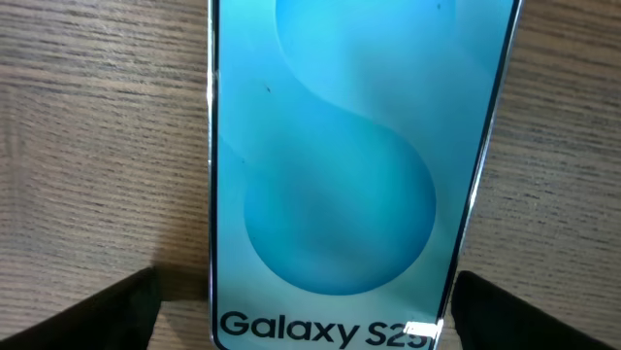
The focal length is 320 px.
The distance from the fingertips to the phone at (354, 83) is 6.0 centimetres.
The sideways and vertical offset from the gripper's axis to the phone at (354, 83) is 1.1 centimetres to the right and 5.9 centimetres up.
